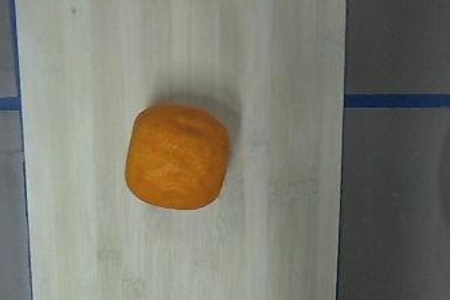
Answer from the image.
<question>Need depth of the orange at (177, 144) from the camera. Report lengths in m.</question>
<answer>approx. 0.397 m</answer>
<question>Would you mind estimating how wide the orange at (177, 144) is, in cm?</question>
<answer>approx. 6.5 cm</answer>
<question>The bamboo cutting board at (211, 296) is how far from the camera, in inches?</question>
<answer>approx. 18.8 in</answer>
